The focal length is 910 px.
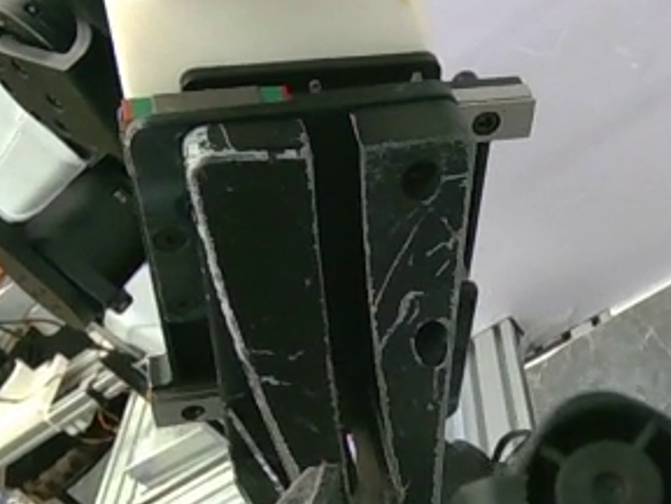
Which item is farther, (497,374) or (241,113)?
(497,374)

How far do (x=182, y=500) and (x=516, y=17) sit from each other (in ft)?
2.046

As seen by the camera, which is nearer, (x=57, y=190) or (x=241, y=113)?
(x=241, y=113)

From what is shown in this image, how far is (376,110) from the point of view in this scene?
0.172 meters

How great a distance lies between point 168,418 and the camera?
231mm

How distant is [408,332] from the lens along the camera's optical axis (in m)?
0.178

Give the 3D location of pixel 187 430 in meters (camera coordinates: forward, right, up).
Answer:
(1.074, -0.173, -0.210)

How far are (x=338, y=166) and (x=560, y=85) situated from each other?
0.622 meters

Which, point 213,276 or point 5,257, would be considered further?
point 5,257

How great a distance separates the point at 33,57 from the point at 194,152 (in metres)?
0.148

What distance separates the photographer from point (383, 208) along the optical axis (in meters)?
0.169

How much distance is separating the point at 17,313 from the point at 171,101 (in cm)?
73.6

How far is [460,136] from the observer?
0.167 m

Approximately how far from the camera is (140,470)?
43.85 inches

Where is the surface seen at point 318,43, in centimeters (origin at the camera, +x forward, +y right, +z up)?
(18.0, -0.3, 3.9)

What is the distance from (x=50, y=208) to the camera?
0.514 meters

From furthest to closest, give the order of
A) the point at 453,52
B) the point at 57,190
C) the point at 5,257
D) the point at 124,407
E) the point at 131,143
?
the point at 124,407, the point at 453,52, the point at 5,257, the point at 57,190, the point at 131,143

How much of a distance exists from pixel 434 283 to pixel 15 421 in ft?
4.595

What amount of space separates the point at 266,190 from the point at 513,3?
2.005 feet

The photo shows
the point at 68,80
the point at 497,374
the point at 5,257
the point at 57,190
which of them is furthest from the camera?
the point at 497,374

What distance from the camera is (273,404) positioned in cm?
17.5

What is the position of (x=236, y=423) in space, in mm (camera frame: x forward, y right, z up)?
(207, -22, -39)

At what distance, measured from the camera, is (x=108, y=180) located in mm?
533
